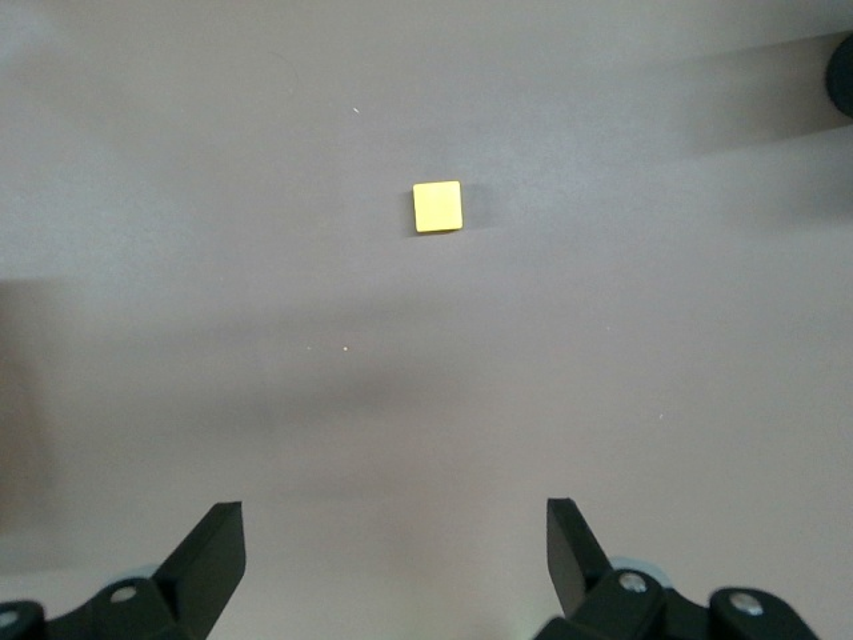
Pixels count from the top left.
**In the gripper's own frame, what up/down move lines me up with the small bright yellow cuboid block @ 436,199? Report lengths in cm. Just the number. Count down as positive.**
-14.5

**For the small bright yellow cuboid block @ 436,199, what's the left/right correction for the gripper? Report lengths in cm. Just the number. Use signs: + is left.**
-2.2

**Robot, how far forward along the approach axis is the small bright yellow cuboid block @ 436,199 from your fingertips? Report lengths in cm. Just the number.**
40.7

